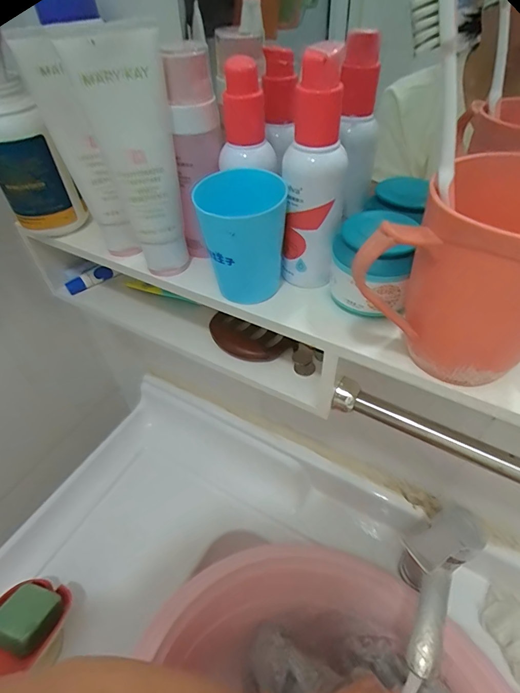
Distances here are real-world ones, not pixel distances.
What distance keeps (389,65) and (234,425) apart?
1.794 m

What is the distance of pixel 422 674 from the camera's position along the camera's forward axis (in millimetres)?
366

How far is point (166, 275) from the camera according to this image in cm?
33.5

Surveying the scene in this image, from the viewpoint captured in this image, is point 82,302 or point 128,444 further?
point 128,444

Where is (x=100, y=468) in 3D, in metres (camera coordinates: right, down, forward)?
(-0.262, 0.201, 0.638)

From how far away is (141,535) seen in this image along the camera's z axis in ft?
1.964

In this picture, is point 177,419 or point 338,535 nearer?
point 338,535

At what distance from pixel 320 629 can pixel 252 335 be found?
418 millimetres

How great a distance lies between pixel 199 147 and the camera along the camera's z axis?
295 mm

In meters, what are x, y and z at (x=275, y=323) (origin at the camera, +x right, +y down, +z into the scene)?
(0.012, -0.017, 0.289)

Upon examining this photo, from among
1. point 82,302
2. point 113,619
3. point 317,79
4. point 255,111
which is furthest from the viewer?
point 113,619

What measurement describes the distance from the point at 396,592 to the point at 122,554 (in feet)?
1.280

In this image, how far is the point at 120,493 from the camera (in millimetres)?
630

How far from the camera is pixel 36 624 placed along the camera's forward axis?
45.0cm

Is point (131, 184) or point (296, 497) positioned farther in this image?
point (296, 497)

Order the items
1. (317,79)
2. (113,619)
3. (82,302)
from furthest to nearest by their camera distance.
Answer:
(113,619) → (82,302) → (317,79)

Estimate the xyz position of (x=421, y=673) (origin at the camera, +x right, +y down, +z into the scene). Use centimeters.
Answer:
(15.3, 30.9, 36.6)

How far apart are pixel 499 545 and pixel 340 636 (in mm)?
235

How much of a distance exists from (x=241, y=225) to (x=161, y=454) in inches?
20.43

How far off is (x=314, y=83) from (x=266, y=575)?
0.527 meters

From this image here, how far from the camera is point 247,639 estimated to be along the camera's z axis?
0.504 meters

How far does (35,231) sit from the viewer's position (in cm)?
38.5

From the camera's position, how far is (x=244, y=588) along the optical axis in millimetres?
490
